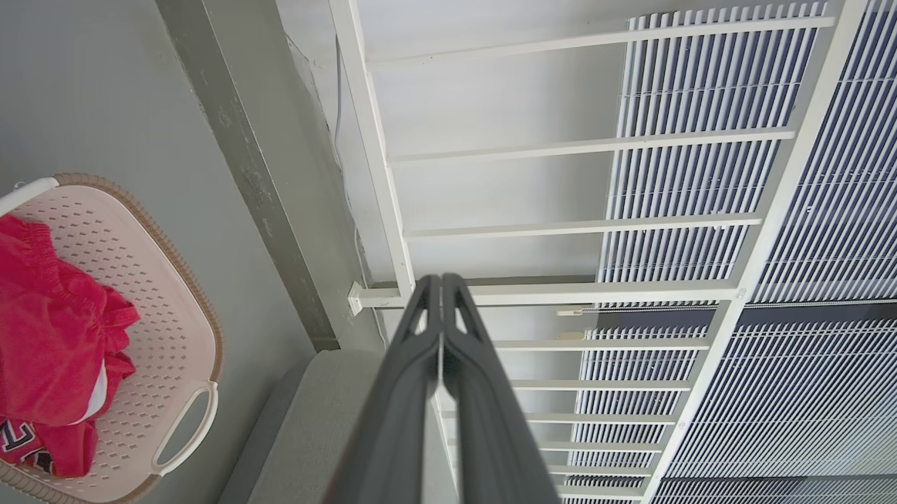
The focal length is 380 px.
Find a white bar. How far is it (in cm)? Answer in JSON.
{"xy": [768, 133], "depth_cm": 66.3}
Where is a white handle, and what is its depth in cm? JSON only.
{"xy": [209, 388], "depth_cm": 44.0}
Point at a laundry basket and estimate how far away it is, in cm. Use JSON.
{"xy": [109, 240], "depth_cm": 37.7}
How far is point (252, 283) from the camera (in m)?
0.737
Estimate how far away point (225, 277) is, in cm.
66.4
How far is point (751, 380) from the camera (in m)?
1.102
